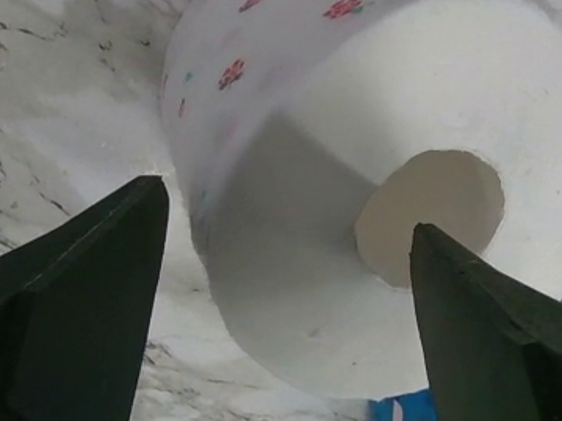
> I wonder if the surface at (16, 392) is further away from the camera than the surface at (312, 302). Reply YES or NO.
NO
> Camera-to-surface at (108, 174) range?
Around 24.2 centimeters.
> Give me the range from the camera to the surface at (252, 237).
Roughly 13.7 centimeters.
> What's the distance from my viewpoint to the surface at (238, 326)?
It's about 14.7 centimeters away.
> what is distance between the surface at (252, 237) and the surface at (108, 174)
Roughly 12.3 centimeters.
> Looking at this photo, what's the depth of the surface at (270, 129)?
Roughly 12.8 centimeters.
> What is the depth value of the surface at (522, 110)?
Approximately 14.1 centimeters.
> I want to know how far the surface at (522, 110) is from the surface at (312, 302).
Roughly 6.8 centimeters.
